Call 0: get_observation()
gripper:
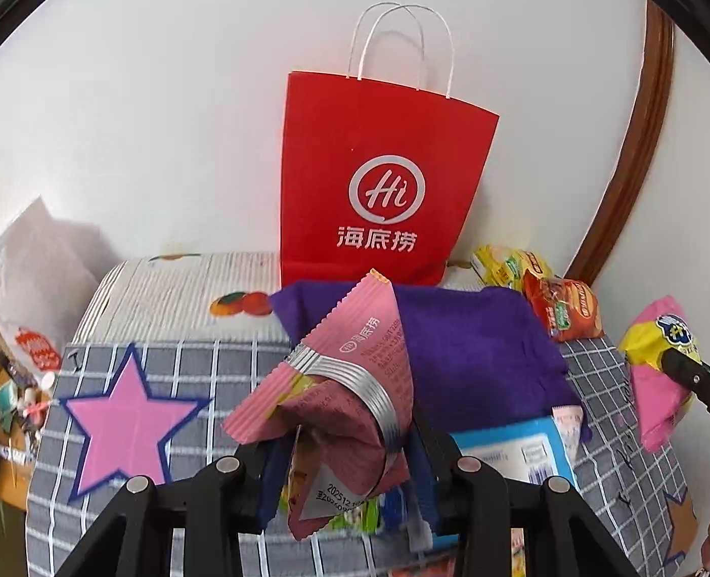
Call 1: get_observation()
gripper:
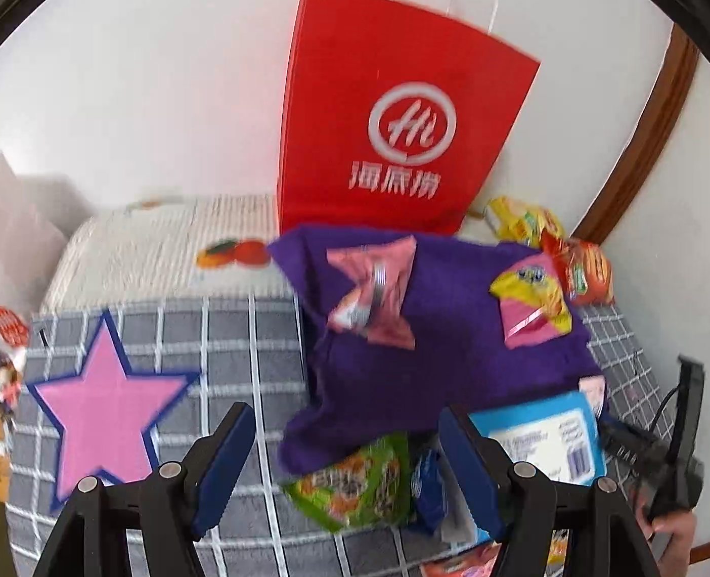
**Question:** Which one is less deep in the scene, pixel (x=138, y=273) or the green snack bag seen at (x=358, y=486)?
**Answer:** The green snack bag seen at (x=358, y=486).

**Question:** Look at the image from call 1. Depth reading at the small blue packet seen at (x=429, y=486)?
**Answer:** About 0.167 metres.

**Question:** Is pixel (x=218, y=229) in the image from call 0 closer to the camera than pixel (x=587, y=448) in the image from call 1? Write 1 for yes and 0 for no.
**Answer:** 0

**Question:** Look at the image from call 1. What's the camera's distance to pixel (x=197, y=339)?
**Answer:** About 0.237 metres.

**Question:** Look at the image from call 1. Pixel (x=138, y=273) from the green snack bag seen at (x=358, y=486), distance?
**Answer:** About 0.291 metres.

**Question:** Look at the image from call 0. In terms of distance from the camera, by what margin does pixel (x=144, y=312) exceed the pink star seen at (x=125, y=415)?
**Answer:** About 0.107 metres.

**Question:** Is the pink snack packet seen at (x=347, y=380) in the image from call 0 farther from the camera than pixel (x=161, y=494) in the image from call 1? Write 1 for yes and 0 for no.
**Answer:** 1

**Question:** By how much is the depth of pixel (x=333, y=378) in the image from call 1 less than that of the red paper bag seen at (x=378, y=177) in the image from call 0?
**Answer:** 0.074 metres.

